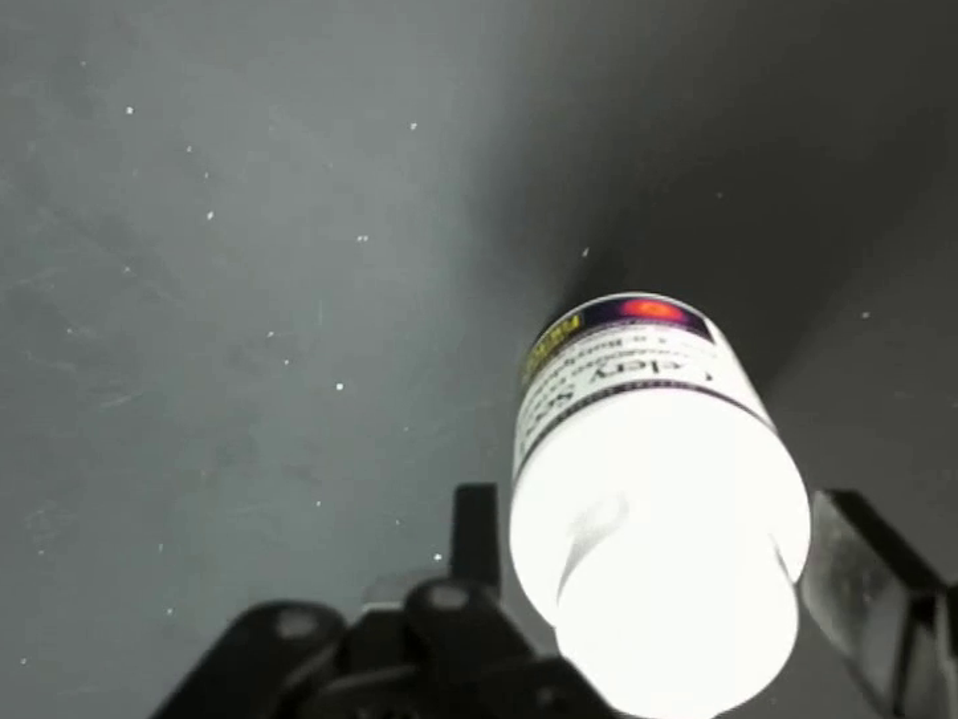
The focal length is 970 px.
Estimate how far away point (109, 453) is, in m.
0.27
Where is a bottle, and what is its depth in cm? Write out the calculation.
Pixel: (647, 463)
Edge pixels: (519, 582), (780, 439)
Span in the image = sqrt((780 - 519)^2 + (582 - 439)^2) = 298 px
True span ≈ 5.4 cm
Depth = focal length * true span / span in the image = 970 * 5.4 / 298 = 17.6 cm
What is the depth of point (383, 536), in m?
0.27
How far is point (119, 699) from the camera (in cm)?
30.3
